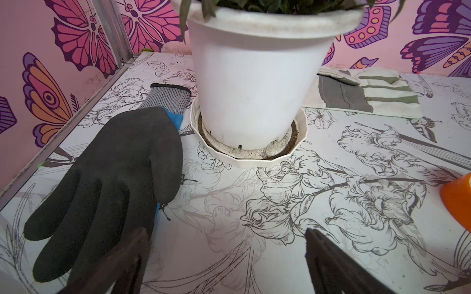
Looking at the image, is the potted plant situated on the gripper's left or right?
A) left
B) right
B)
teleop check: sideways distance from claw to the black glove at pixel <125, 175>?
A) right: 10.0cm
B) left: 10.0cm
B)
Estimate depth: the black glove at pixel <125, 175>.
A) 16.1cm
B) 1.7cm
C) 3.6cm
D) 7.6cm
A)
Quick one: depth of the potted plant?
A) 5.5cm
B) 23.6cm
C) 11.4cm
C)
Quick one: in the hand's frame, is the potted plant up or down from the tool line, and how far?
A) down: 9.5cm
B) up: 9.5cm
B)
